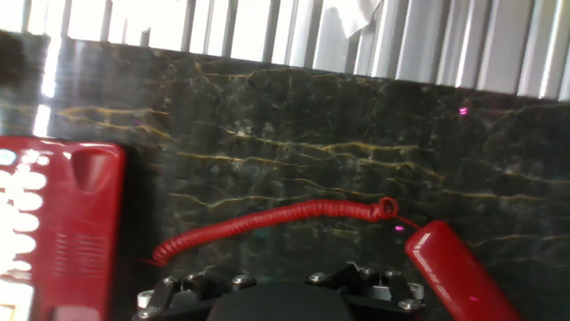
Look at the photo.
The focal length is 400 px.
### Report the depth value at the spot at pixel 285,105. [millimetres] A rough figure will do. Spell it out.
Three hundred seventy-eight millimetres.

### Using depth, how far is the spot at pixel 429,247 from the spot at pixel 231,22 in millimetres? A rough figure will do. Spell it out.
Two hundred seventy-five millimetres.

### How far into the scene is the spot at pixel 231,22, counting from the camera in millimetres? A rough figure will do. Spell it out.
Three hundred sixty-nine millimetres.

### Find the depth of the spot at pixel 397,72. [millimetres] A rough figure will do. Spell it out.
Three hundred eighty-six millimetres.

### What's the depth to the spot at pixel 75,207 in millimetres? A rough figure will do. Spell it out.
Three hundred thirty-six millimetres.

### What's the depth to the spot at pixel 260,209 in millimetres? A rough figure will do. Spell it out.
Three hundred eighty-four millimetres.

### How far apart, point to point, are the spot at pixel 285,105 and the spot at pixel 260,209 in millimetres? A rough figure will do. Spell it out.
One hundred one millimetres.

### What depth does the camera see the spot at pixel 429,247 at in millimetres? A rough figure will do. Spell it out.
Three hundred seventy-one millimetres.

